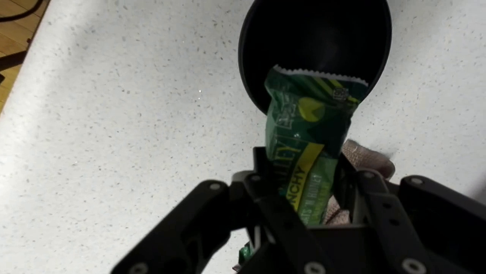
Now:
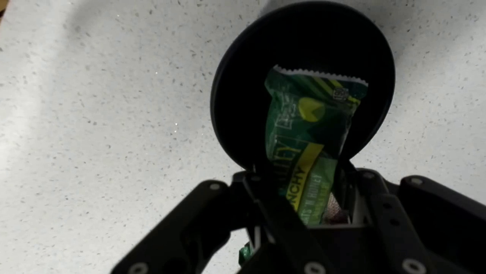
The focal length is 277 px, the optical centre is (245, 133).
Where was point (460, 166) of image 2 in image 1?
[453, 127]
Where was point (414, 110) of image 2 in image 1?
[408, 73]
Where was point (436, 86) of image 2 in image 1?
[425, 49]
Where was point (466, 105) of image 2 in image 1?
[452, 67]
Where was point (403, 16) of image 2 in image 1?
out of view
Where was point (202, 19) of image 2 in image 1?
out of view
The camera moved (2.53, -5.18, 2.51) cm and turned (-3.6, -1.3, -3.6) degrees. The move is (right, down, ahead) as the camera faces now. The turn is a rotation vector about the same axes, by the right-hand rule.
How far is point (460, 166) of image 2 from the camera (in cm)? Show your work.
Same point in image 1: (453, 127)
Lens distortion: small
Corrected for the turn = (453, 127) rotated by (3.6, 1.3, 3.6) degrees = (464, 123)
Parallax in y = 123 − 166 = -43 px
Pixels from centre = 123 − 133 = -10 px
Depth = (focal length × move down − pixels from centre × move ahead) ÷ parallax = (277 × (-5.18) − (-10) × 2.51) ÷ (-43) = (-1434.86 − (-25.1)) ÷ (-43) = -1409.76 ÷ (-43) = 32.8 cm
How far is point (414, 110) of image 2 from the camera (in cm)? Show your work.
Same point in image 1: (408, 73)
Lens distortion: small
Corrected for the turn = (408, 73) rotated by (3.6, 1.3, 3.6) degrees = (423, 64)
Parallax in y = 64 − 110 = -46 px
Pixels from centre = 64 − 133 = -69 px
Depth = (focal length × move down − pixels from centre × move ahead) ÷ parallax = (277 × (-5.18) − (-69) × 2.51) ÷ (-46) = (-1434.86 − (-173.19)) ÷ (-46) = -1261.67 ÷ (-46) = 27.4 cm
